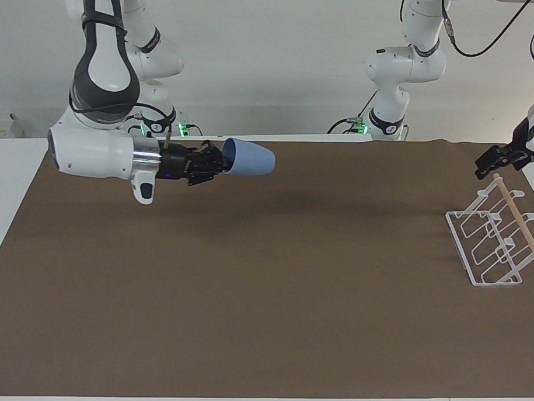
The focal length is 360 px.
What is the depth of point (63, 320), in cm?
87.2
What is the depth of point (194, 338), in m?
0.85
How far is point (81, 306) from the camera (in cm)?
89.4
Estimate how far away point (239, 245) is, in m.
1.00
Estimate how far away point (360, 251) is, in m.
1.00
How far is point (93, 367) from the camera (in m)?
0.81
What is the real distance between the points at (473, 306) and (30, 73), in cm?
201.2
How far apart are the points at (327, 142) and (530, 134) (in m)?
0.70
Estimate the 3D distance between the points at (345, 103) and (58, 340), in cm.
164.2
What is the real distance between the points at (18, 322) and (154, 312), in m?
0.32
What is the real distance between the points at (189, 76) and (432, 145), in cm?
115.5
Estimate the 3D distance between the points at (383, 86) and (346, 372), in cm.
87.1
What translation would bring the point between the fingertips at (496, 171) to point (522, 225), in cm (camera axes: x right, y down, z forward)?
10.7, 12.0, 7.4
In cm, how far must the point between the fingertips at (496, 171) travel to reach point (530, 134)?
19.3
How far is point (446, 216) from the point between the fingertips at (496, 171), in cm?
30.4
